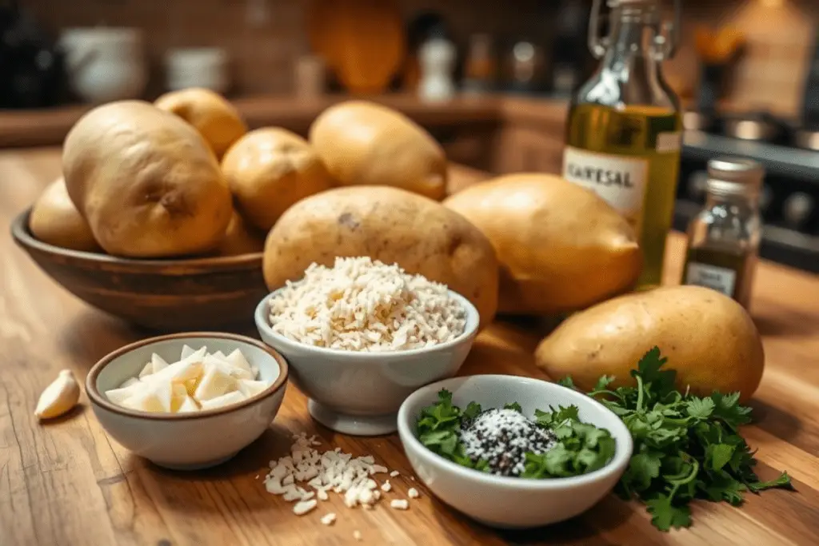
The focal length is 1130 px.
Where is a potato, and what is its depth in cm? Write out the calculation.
Location: (384, 241)
Edge pixels: (276, 225), (496, 259)
Size in pixels = sqrt((496 - 276)**2 + (259 - 225)**2) = 223 px
Actual size ~ 12.9 cm
Distance = focal length * actual size / size in pixels = 1130 * 12.9 / 223 = 65.4 cm
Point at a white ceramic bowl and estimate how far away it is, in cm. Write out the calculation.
Location: (511, 489)
Edge pixels: (398, 432), (621, 475)
Size in pixels = sqrt((621 - 398)**2 + (475 - 432)**2) = 227 px
Actual size ~ 10.1 cm
Distance = focal length * actual size / size in pixels = 1130 * 10.1 / 227 = 50.3 cm
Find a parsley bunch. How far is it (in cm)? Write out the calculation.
Location: (680, 444)
Edge pixels: (613, 376), (739, 504)
Size in pixels = sqrt((739 - 613)**2 + (504 - 376)**2) = 180 px
Actual size ~ 8.8 cm
Distance = focal length * actual size / size in pixels = 1130 * 8.8 / 180 = 55.2 cm
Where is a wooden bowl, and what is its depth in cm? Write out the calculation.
Location: (154, 284)
Edge pixels: (11, 236), (257, 302)
Size in pixels = sqrt((257 - 11)**2 + (302 - 236)**2) = 255 px
Actual size ~ 15.0 cm
Distance = focal length * actual size / size in pixels = 1130 * 15.0 / 255 = 66.5 cm
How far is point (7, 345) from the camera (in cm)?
69.3
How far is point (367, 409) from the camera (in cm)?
58.3
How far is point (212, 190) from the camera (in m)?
0.657
